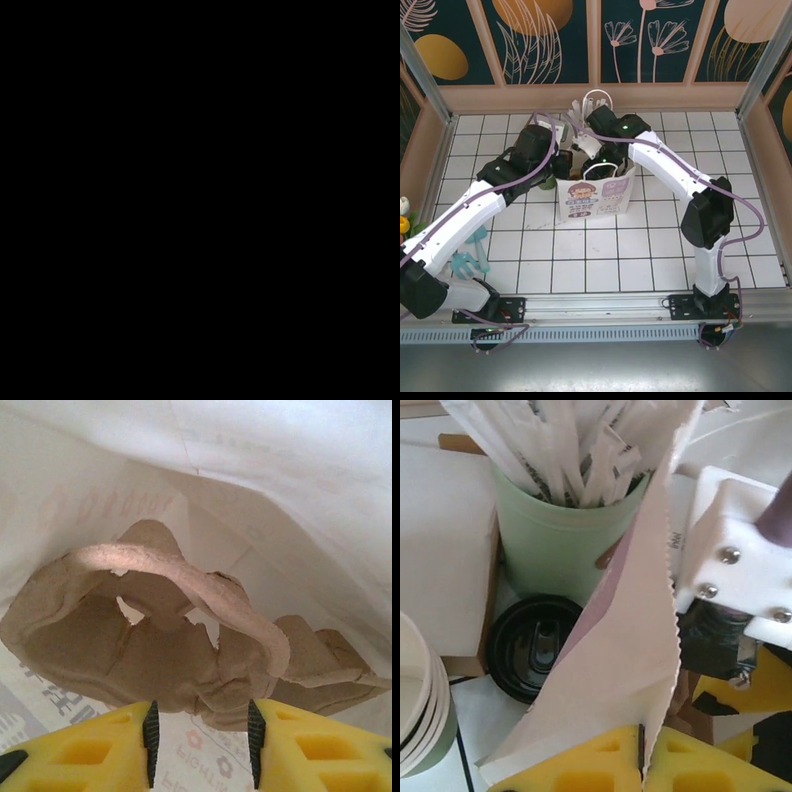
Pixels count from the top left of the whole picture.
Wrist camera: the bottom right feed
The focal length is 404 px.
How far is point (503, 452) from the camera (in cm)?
21.9
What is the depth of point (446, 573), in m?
0.32
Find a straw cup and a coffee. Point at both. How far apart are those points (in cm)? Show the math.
Straw cup: pixel (564, 548), depth ≈ 28.4 cm
Coffee: pixel (531, 651), depth ≈ 33.5 cm
Offset across the image ≈ 8.7 cm
Depth offset = 33.5 - 28.4 = 5.1 cm
Distance = √(offset across the image² + depth offset²) = √(8.7² + 5.1²) = 10.1 cm
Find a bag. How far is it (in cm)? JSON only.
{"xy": [620, 660], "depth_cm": 9.8}
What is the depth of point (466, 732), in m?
0.32
